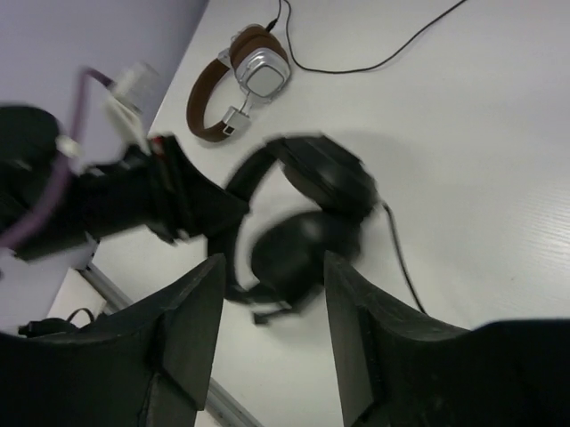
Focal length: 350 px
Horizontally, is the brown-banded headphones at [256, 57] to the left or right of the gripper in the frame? left
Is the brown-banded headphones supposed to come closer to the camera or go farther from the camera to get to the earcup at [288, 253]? closer
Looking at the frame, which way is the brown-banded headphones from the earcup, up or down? up
